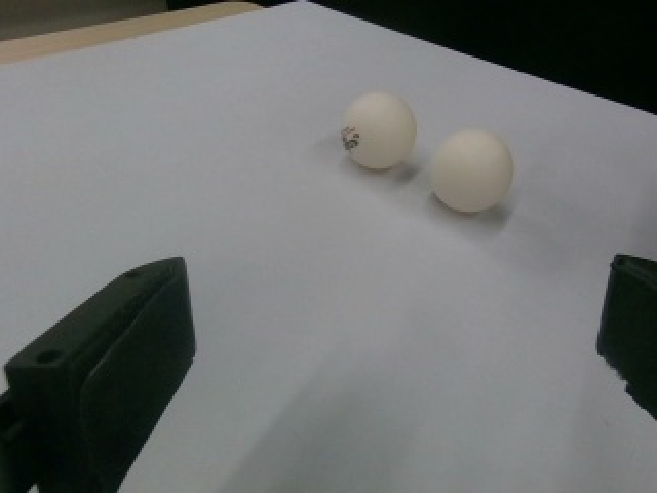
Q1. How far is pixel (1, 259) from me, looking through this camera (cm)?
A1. 17.9 cm

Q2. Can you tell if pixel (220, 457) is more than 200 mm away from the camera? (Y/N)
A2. N

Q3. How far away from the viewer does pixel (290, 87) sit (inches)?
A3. 12.4 in

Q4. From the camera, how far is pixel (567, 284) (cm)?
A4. 19.0 cm

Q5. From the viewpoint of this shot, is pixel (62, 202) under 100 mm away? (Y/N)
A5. N

